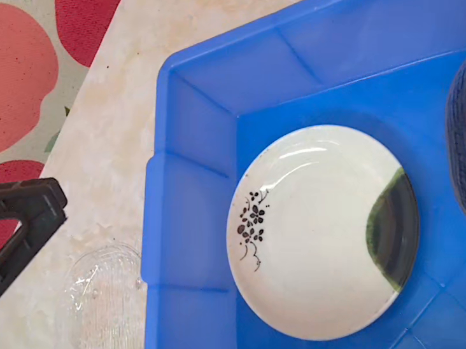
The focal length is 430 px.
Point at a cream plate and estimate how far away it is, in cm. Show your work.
Pixel: (323, 217)
Edges: (323, 125), (323, 340)
Span in pixels = 340 - 125 = 215 px
Actual span ≈ 15.1 cm
Distance from the camera = focal length · actual span / span in pixels = 430 · 15.1 / 215 = 30.2 cm
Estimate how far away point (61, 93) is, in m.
0.624
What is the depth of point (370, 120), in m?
0.338
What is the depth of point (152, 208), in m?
0.317
